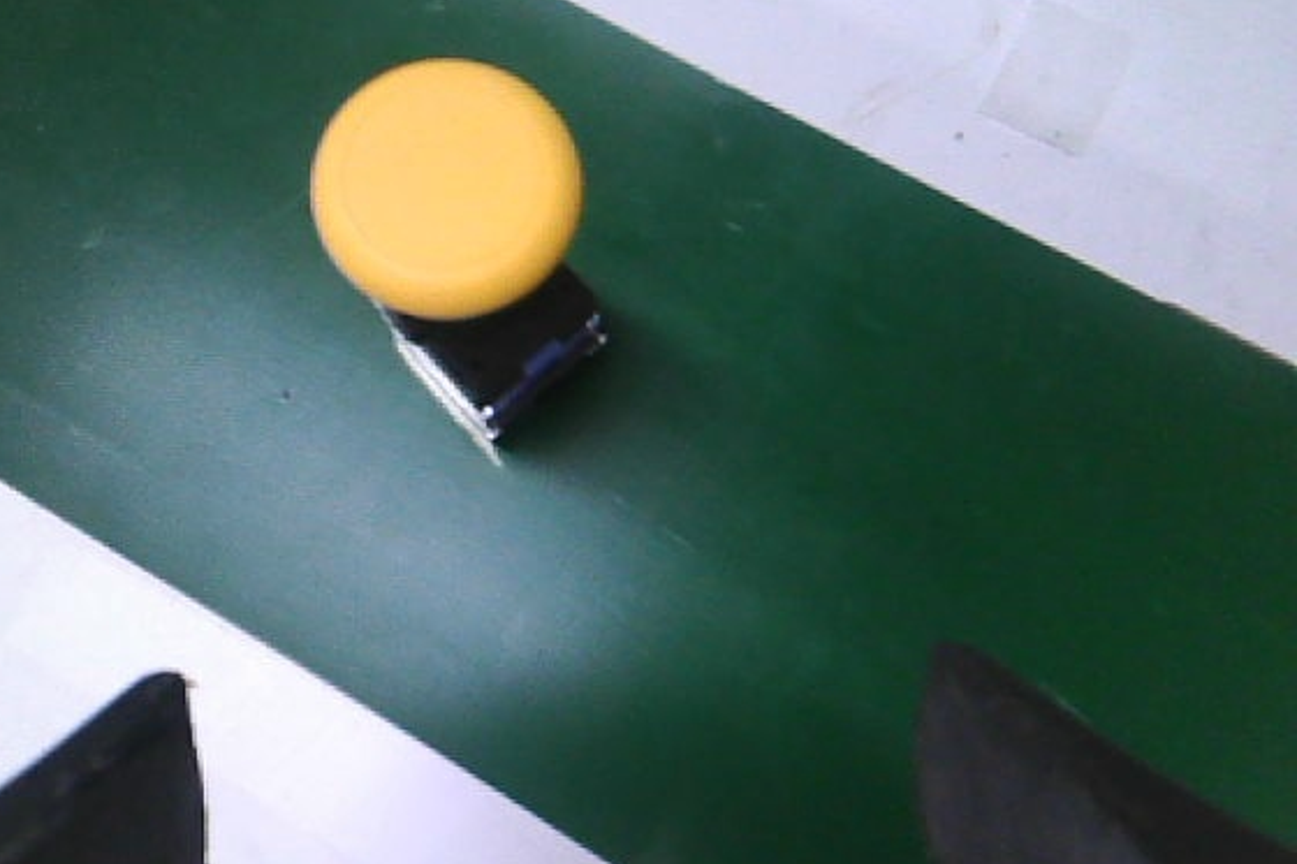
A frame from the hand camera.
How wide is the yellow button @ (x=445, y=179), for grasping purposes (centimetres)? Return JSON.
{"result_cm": 3.6}
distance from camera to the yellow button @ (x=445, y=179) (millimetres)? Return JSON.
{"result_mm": 155}
